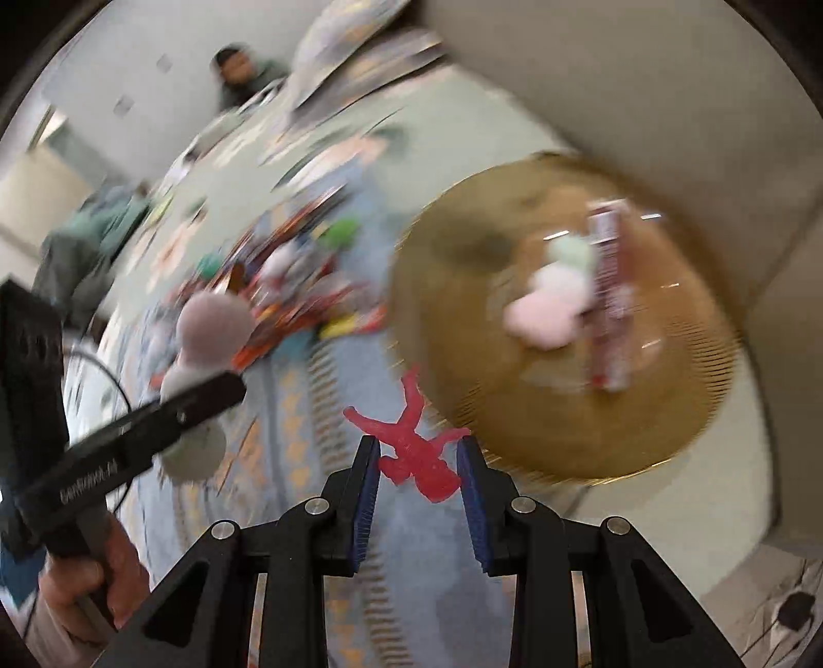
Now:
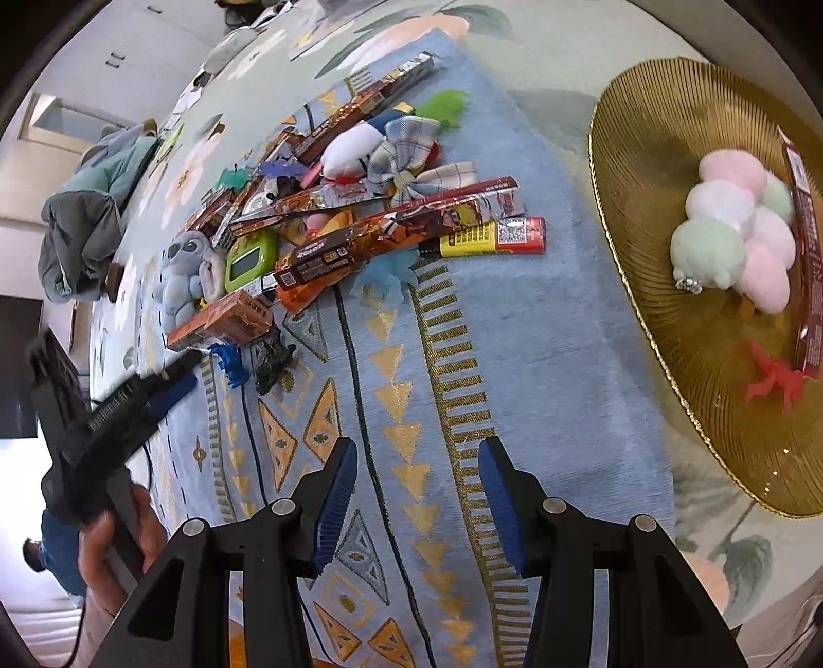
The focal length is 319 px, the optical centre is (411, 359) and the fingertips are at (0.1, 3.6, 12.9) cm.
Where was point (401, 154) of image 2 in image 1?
[307, 269]
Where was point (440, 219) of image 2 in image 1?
[325, 309]
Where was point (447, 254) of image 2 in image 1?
[329, 333]
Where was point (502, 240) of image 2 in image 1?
[361, 322]
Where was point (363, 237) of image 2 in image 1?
[279, 324]
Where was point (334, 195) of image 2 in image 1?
[267, 294]
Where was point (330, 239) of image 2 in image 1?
[260, 324]
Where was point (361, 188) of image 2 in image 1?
[282, 291]
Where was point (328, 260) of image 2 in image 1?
[258, 338]
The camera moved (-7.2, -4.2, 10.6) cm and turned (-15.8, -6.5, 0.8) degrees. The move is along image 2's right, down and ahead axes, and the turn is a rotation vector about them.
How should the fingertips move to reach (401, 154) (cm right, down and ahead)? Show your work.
Match in image 1: (307, 269)
Lens distortion: too large to triangulate
Estimated depth ≈ 18.0 cm
Right of the camera ≈ -0.7 cm
Down from the camera ≈ -13.7 cm
Offset = (right, down, depth) − fingertips = (-0.7, -13.7, 18.0) − (0.1, 3.6, 12.9) = (-0.8, -17.3, 5.1) cm
Would closing now pinch that exact spot? no
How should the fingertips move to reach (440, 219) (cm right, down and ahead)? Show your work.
Match in image 1: (325, 309)
Lens distortion: too large to triangulate
Estimated depth ≈ 18.0 cm
Right of the camera ≈ 1.7 cm
Down from the camera ≈ -8.6 cm
Offset = (right, down, depth) − fingertips = (1.7, -8.6, 18.0) − (0.1, 3.6, 12.9) = (1.6, -12.2, 5.1) cm
Would closing now pinch that exact spot? no
